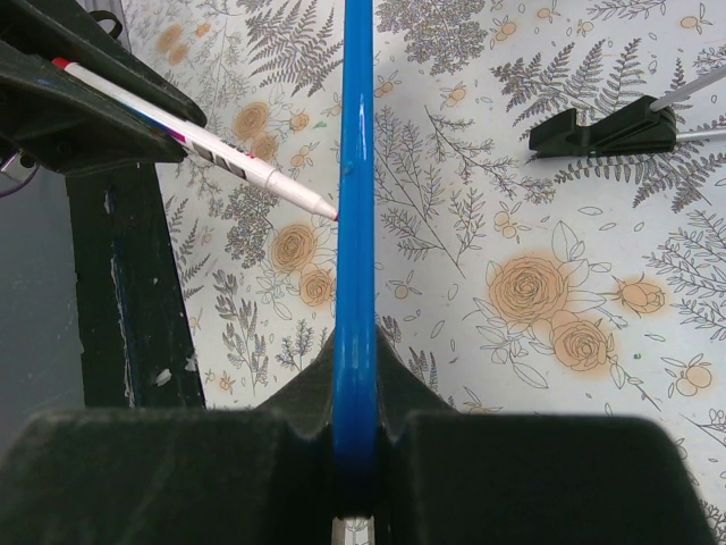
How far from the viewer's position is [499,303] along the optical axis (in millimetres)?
258

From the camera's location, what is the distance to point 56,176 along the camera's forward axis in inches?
20.72

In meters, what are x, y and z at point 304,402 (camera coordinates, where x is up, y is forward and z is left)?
(-0.024, 0.084, 0.011)

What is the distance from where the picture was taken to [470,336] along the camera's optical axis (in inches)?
10.22

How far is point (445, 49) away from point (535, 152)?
120mm

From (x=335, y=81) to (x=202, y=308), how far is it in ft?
0.71

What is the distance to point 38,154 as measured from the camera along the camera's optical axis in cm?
19.8

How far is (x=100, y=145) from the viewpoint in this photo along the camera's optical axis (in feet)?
0.64

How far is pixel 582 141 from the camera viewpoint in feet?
0.81

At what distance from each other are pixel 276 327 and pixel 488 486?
295 mm

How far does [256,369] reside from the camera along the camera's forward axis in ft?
1.04

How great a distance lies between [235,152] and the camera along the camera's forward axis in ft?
0.55

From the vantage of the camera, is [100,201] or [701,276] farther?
[100,201]

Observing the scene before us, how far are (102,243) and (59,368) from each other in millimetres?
125

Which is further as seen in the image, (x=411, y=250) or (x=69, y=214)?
(x=69, y=214)

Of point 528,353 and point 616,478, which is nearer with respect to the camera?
point 616,478

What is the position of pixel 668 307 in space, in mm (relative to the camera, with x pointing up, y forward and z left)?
(-15, 222, -153)

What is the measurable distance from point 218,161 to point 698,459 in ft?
0.80

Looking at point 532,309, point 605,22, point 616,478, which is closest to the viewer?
point 616,478

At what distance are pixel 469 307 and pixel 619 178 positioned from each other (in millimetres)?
112

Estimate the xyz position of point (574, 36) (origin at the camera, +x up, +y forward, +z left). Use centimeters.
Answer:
(15.9, 29.2, -14.0)

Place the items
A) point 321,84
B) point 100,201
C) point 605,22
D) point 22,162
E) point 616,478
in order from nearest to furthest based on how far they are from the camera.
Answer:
point 616,478
point 22,162
point 605,22
point 321,84
point 100,201

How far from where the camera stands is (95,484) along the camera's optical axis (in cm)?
3.5
